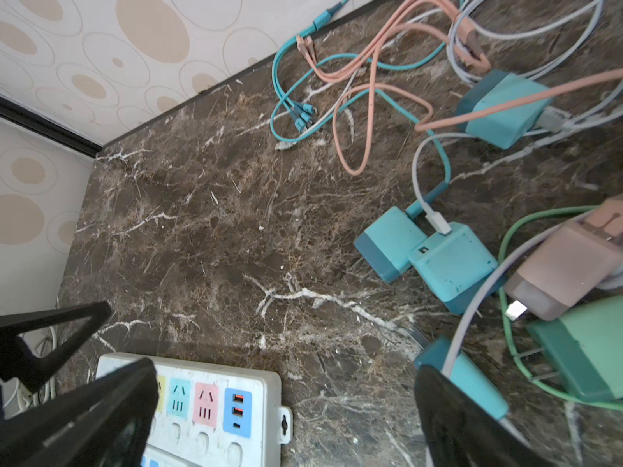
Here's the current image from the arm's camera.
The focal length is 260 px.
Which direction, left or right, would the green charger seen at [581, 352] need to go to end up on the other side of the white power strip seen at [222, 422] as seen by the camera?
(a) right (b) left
(b) left
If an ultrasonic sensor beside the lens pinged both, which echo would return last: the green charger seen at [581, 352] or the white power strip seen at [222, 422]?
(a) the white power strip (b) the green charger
(a) the white power strip
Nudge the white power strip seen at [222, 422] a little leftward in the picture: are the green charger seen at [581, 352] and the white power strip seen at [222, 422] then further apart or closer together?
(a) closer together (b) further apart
(b) further apart
